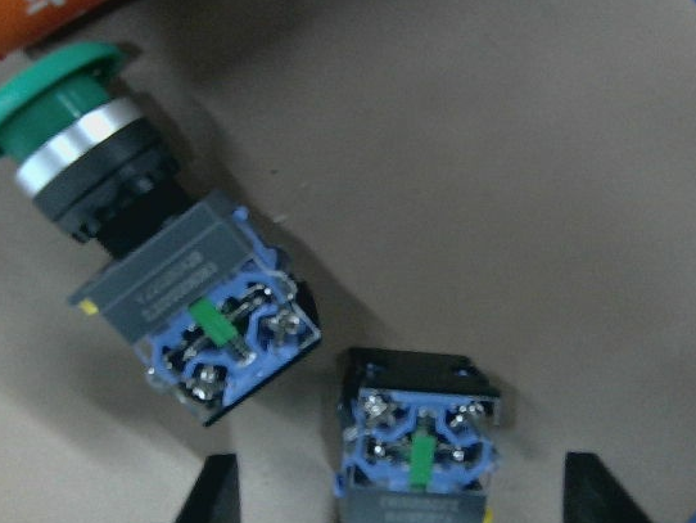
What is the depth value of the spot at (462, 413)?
137 mm.

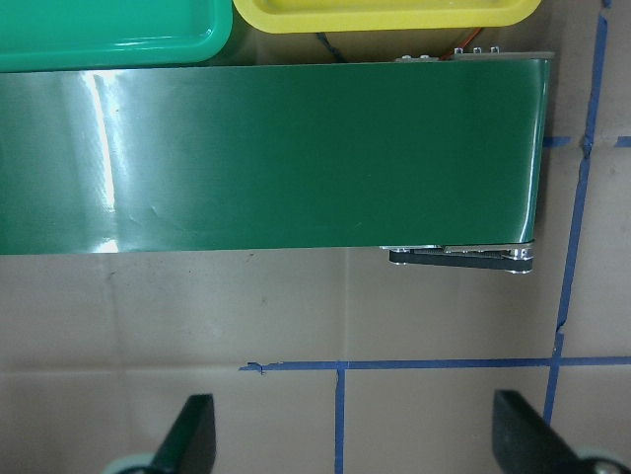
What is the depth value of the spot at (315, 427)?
528 mm.

